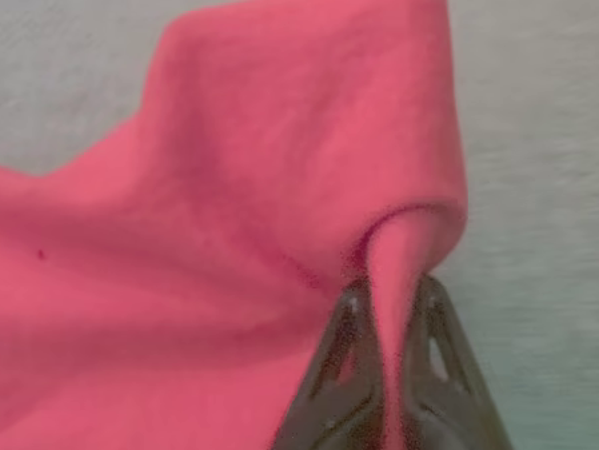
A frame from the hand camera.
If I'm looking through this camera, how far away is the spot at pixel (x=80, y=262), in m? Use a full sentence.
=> The spot at pixel (x=80, y=262) appears at a camera distance of 0.139 m.
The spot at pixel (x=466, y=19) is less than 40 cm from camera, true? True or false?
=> True
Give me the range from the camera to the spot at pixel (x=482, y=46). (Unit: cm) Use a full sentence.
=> Along the camera's viewing axis, the spot at pixel (x=482, y=46) is 19.3 cm out.
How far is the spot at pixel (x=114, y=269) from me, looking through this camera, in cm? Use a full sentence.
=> The spot at pixel (x=114, y=269) sits 13.5 cm from the camera.
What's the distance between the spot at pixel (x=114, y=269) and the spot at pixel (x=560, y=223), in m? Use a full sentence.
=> A string stretched from the spot at pixel (x=114, y=269) to the spot at pixel (x=560, y=223) would measure 0.105 m.
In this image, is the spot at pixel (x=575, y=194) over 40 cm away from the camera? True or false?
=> False
